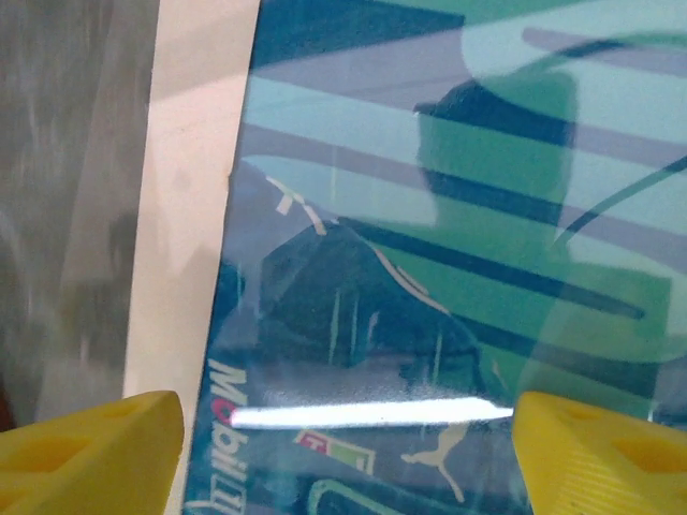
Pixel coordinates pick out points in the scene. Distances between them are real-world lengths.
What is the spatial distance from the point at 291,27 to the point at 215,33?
1.9 centimetres

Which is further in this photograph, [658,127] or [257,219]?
[257,219]

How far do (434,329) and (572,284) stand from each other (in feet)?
0.099

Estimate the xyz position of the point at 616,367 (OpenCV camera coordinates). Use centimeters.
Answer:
(5.5, 2.3, 8.5)

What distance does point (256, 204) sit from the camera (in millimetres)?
102

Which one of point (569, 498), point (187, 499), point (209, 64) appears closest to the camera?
point (569, 498)

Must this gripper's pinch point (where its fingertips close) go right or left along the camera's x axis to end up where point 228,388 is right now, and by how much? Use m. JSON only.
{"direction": "left", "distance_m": 0.035}

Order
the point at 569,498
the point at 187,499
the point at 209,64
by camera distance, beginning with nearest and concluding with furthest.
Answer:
the point at 569,498, the point at 209,64, the point at 187,499

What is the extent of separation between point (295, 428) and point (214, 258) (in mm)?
52

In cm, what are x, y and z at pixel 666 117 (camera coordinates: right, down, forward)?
(5.6, -2.4, 7.3)

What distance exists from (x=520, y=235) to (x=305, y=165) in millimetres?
49

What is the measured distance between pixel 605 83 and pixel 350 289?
0.213ft

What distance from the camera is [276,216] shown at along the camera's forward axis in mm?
101

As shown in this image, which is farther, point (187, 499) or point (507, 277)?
point (187, 499)

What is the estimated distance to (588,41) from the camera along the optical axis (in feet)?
0.240

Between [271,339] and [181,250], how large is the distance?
3.4 cm

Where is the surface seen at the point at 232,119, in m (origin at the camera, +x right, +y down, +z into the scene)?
(-0.027, -0.032, 0.098)

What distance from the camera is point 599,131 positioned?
0.076 m

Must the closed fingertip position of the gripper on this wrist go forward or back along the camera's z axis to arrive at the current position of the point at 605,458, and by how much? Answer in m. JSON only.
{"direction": "back", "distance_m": 0.030}

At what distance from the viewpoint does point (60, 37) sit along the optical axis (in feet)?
0.363

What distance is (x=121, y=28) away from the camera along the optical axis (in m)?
0.104

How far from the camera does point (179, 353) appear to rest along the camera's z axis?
4.80 inches

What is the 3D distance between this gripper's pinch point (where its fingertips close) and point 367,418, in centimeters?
1.6

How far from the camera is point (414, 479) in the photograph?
0.107 m

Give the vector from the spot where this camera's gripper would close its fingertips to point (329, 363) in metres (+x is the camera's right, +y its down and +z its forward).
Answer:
(-0.005, -0.007, 0.013)

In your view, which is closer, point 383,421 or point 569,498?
point 569,498

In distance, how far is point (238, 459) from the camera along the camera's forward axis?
0.125m
